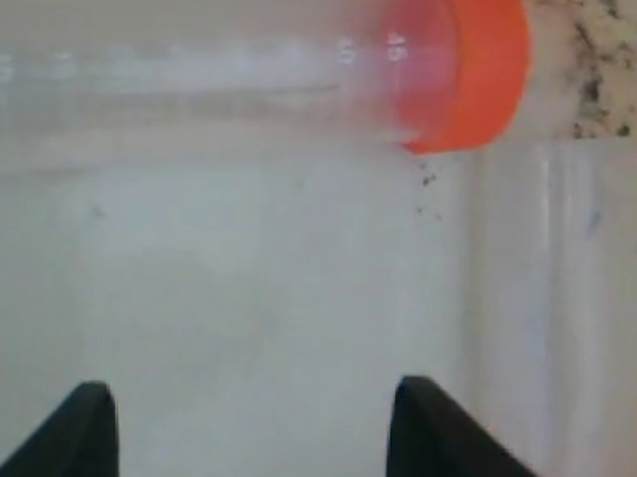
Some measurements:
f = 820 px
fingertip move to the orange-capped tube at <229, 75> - Left by 0 cm; up by 5 cm; forward by 4 cm.
